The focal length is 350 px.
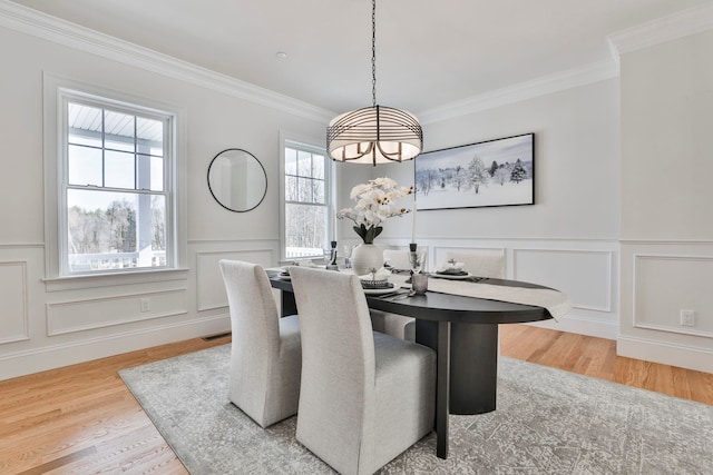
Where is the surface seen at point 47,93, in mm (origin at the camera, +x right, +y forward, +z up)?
(-2350, 2662, 1093)

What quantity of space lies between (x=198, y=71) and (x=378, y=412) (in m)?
3.49

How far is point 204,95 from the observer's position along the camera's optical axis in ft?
11.6

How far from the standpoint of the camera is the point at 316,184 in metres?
4.72

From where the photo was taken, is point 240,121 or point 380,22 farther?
point 240,121

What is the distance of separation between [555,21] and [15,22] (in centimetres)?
399

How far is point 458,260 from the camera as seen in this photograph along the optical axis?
2.71m

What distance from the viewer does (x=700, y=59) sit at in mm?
2691

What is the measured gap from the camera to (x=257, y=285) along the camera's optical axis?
69.0 inches

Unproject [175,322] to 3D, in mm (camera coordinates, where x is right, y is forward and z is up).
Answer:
(-1740, 3365, -814)

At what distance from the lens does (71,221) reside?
284 centimetres

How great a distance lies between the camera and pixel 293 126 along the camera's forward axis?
436 cm

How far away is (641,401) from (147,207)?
13.4 ft

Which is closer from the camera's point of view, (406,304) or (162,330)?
(406,304)

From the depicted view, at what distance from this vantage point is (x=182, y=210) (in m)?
3.38

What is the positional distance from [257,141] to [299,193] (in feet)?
2.66

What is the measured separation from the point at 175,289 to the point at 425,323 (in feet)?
8.34

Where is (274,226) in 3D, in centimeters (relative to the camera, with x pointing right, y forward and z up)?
(-97, 416, 13)

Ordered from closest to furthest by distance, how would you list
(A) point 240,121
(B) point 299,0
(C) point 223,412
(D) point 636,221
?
1. (C) point 223,412
2. (B) point 299,0
3. (D) point 636,221
4. (A) point 240,121

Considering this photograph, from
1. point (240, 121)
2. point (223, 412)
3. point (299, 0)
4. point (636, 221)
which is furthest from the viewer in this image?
point (240, 121)

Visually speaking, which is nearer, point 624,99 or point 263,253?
point 624,99

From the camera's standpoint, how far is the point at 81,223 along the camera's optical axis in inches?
114

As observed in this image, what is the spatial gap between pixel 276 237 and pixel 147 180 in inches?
57.1
